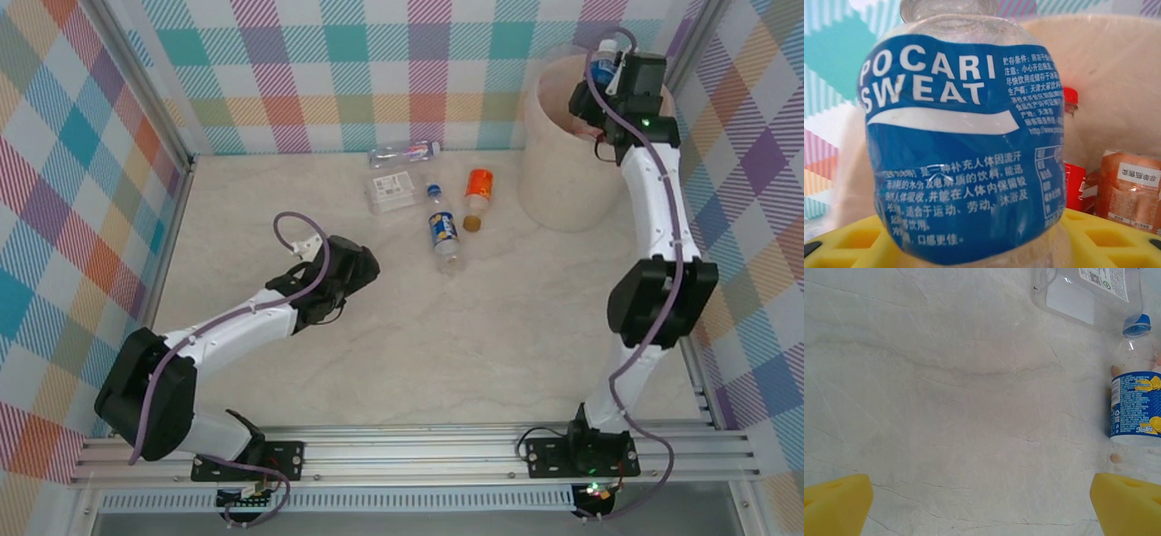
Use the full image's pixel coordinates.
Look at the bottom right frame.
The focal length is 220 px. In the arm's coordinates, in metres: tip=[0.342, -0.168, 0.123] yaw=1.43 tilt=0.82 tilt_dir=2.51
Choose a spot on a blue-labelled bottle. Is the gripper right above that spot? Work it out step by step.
Blue-labelled bottle: pixel (1136, 405)
Going straight down, the gripper lands at: (925, 471)
Offset right in the image ≈ 0.227 m
Offset up in the image ≈ 0.067 m
Image right, in the arm's axes = (cos(yaw), sin(yaw)) = (cos(1.43), sin(1.43)) = (0.140, 0.990)
Image up, in the arm's axes = (-sin(yaw), cos(yaw)) = (-0.990, 0.140)
Move = offset right · image right + offset up · image up = 0.227 · (0.140, 0.990) + 0.067 · (-0.990, 0.140) = (-0.035, 0.234) m
Target = tip + move = (0.342, -0.168) + (-0.035, 0.234) = (0.307, 0.066) m
Length of the move = √((-0.035)² + 0.234²) = 0.237 m
Lined up (within 0.02 m)? 0.237 ≥ 0.02, so no
